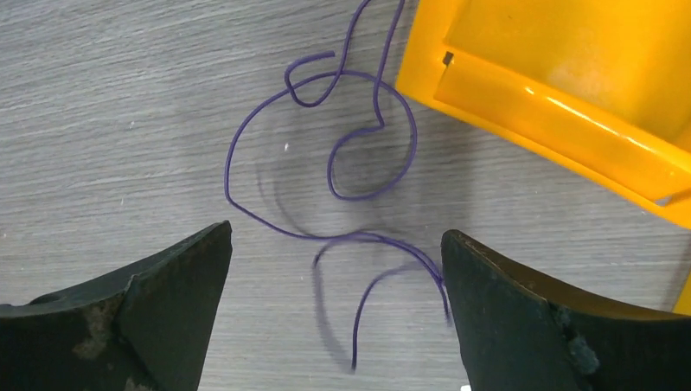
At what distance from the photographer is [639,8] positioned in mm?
143

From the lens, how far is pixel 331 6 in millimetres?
170

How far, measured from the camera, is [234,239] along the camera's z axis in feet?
0.698

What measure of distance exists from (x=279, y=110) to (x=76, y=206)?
6.02 inches

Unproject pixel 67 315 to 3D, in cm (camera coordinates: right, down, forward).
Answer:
(-4.7, 2.0, 6.2)

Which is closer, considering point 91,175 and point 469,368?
point 469,368

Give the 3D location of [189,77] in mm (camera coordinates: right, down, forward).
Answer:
(-82, -62, 194)

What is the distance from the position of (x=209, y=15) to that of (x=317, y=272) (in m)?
0.144

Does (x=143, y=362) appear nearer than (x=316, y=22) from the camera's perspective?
Yes

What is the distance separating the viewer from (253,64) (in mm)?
185

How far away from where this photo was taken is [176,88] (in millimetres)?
198

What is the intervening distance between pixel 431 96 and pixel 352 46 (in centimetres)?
5.7

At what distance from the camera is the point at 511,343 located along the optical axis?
0.090 meters

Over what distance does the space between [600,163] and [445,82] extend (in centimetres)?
6.1

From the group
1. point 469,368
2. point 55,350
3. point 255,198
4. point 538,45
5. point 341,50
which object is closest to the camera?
point 55,350

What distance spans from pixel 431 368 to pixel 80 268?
9.15 inches

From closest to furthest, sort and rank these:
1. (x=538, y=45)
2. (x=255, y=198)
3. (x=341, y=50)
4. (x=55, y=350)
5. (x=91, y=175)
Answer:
(x=55, y=350) → (x=538, y=45) → (x=341, y=50) → (x=255, y=198) → (x=91, y=175)

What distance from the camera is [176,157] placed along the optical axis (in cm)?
20.8

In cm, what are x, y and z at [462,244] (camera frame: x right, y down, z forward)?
(3.9, 1.6, 12.5)

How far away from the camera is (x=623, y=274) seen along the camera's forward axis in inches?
6.74

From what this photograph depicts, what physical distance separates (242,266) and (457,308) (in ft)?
0.429

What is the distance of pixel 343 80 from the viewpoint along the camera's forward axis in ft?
0.582

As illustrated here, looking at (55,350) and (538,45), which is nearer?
(55,350)
